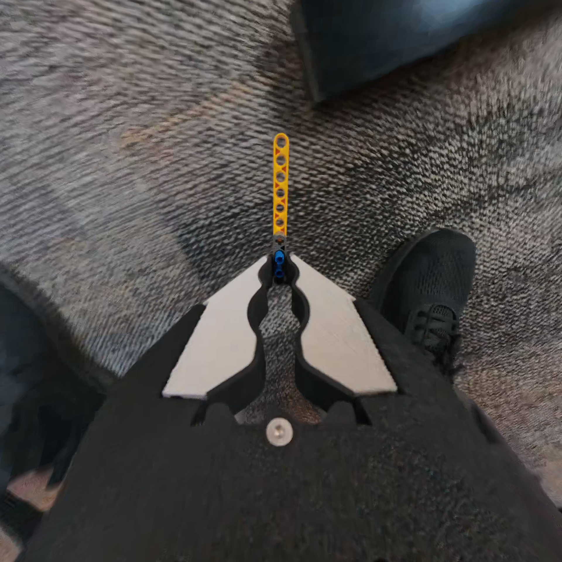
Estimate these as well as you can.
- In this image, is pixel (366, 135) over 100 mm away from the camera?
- Yes.
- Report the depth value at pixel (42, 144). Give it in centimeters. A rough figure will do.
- Around 26 cm.
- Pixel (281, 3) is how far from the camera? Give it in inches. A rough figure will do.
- Around 8 in.
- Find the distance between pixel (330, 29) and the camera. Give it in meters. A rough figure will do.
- Around 0.20 m.
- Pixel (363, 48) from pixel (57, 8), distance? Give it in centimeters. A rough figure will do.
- Around 28 cm.
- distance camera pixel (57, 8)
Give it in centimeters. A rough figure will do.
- Around 21 cm.
